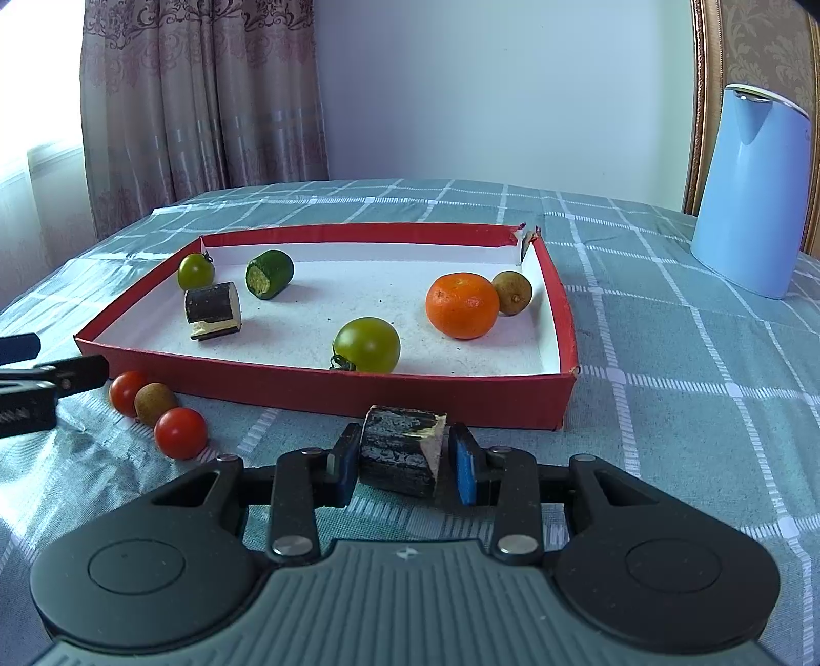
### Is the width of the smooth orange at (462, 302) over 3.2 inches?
No

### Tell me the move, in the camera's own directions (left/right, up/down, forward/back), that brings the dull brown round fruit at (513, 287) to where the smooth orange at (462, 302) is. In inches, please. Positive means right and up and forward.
(-1.5, -0.5, -0.9)

